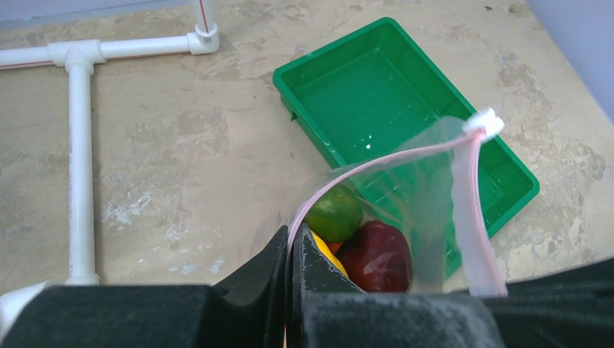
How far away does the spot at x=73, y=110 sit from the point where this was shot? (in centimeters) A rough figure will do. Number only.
43
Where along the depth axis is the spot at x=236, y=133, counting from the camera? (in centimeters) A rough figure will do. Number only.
48
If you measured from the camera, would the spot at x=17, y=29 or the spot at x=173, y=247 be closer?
spot at x=173, y=247
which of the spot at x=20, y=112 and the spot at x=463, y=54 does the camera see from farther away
spot at x=463, y=54
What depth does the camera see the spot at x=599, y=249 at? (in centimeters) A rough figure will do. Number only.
51
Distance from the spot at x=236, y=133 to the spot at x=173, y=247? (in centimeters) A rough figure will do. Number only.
19
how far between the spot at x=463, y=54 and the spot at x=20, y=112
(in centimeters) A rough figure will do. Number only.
75
